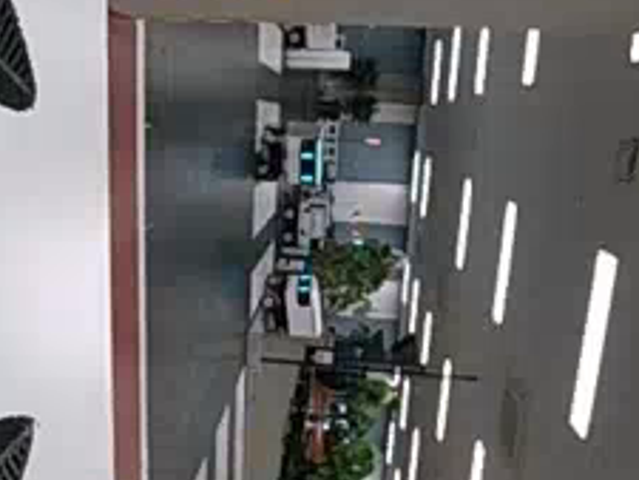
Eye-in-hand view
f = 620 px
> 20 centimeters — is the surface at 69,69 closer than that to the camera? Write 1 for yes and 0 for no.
0
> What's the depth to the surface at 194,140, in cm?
411.5 centimeters
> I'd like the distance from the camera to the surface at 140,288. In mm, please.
3153 millimeters
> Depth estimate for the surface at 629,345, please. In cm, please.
369.1 centimeters
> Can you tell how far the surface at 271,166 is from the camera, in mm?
7005 millimeters
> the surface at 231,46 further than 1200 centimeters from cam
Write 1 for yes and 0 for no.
0
